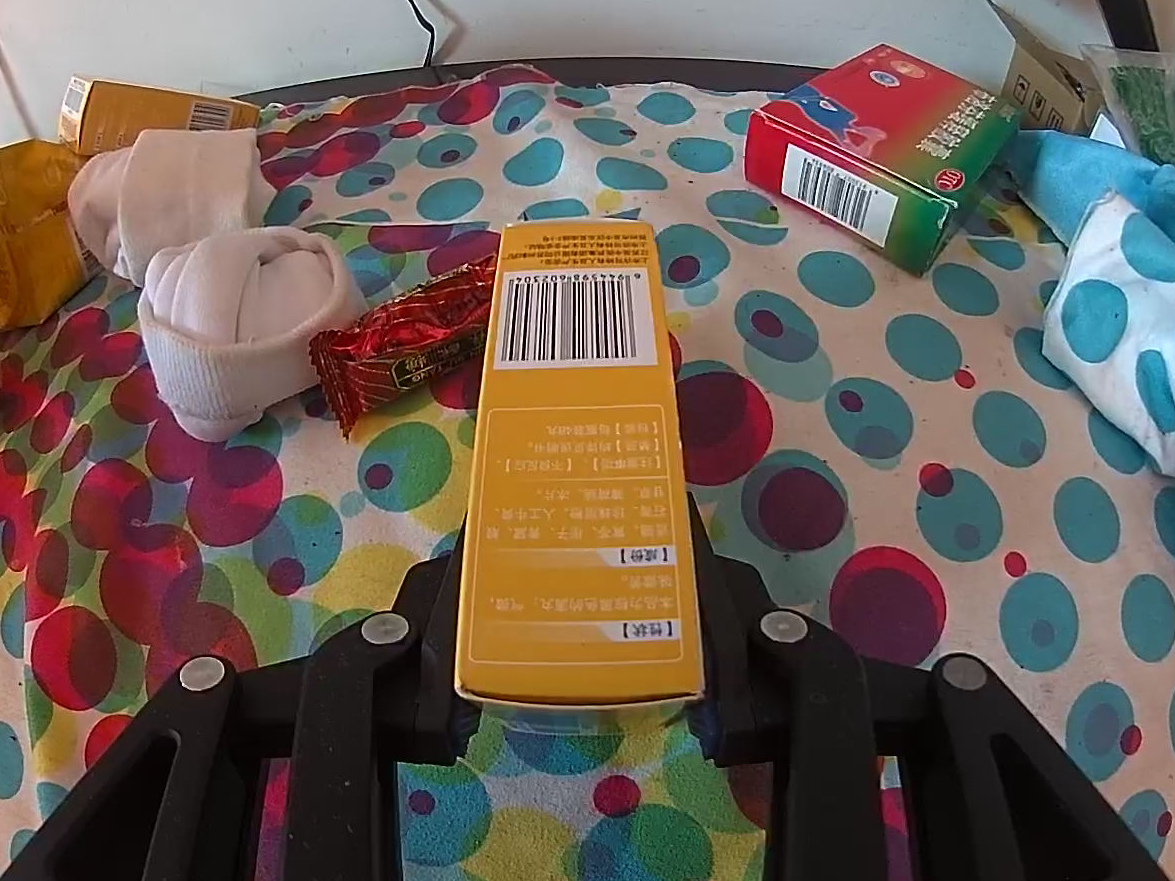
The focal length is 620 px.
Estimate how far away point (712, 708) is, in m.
0.069
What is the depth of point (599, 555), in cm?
8.0
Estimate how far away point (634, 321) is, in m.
0.107
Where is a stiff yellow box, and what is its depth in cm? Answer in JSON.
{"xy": [578, 590], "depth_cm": 7.7}
